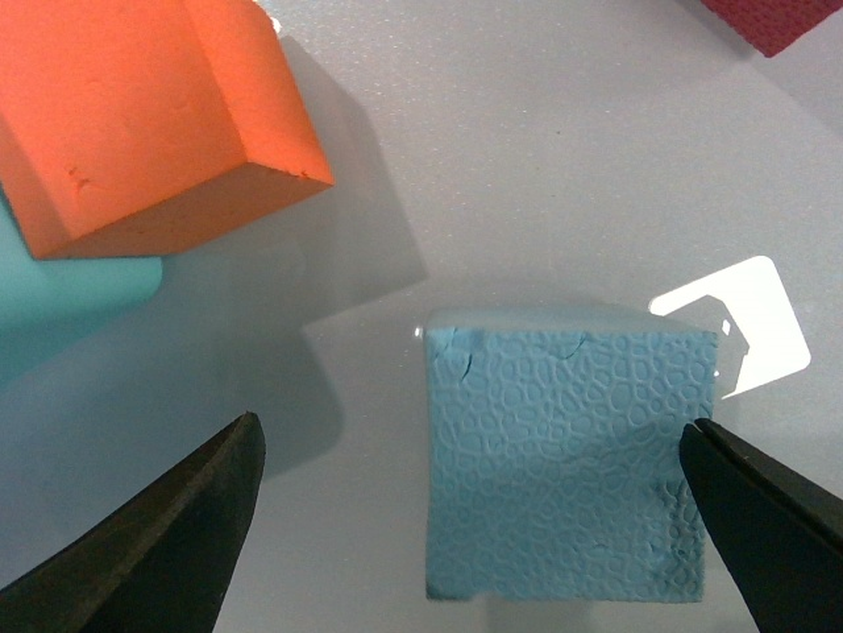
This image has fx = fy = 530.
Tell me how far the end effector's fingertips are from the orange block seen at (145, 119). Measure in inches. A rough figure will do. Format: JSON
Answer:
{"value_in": 4}
